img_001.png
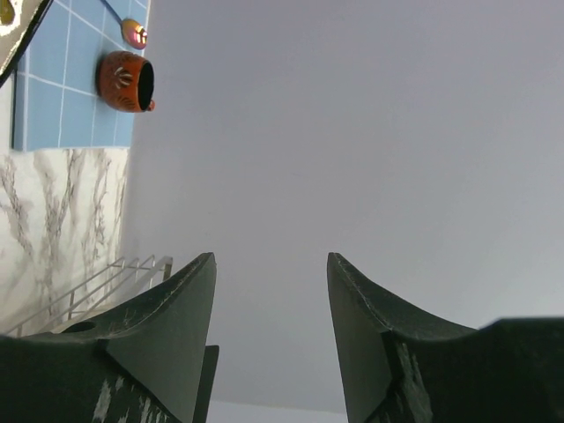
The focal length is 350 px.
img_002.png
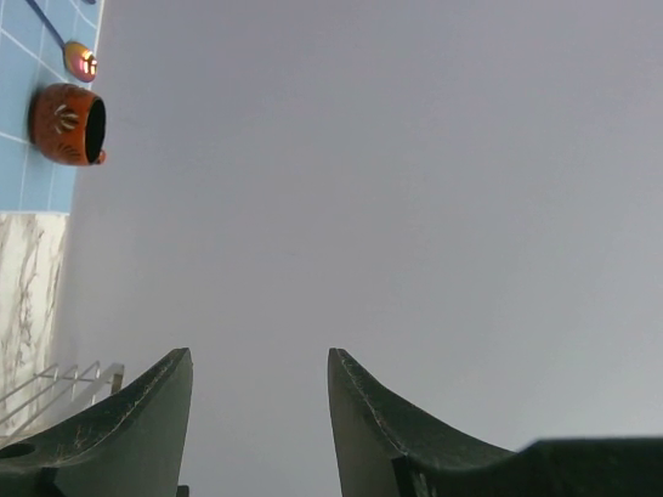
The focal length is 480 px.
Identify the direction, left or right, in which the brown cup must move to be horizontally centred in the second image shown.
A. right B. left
A. right
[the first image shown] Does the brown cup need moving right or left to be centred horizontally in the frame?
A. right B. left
A. right
